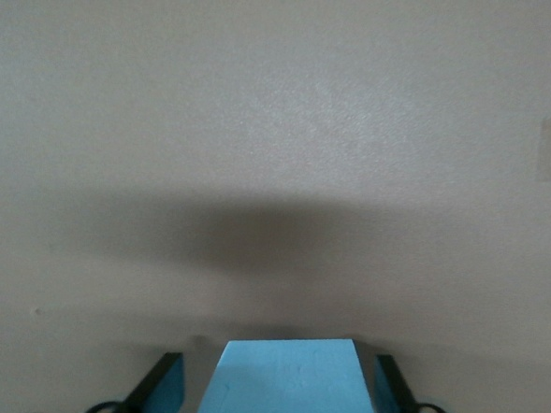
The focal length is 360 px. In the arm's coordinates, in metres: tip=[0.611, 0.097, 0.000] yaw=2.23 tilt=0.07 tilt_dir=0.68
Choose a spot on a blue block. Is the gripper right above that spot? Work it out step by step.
Blue block: pixel (285, 391)
Going straight down, the gripper lands at: (279, 365)
Gap right in the picture ≈ 0.004 m
Gap up in the picture ≈ 0.006 m (as if seen from straight overhead; perspective puts the point's pixel below the landing spot)
Picture right, in the arm's axes = (cos(yaw), sin(yaw)) = (cos(2.23), sin(2.23)) = (-0.612, 0.790)
Picture up, in the arm's axes = (-sin(yaw), cos(yaw)) = (-0.790, -0.612)
Move = gap right × picture right + gap up × picture up = 0.004 × (-0.612, 0.790) + 0.006 × (-0.790, -0.612) = (-0.007, -0.001) m
Goal = tip + move = (0.611, 0.097) + (-0.007, -0.001) = (0.604, 0.096) m
Length of the move = √((-0.007)² + (-0.001)²) = 0.007 m
Lined up (within 0.02 m)? 0.007 < 0.02, so yes
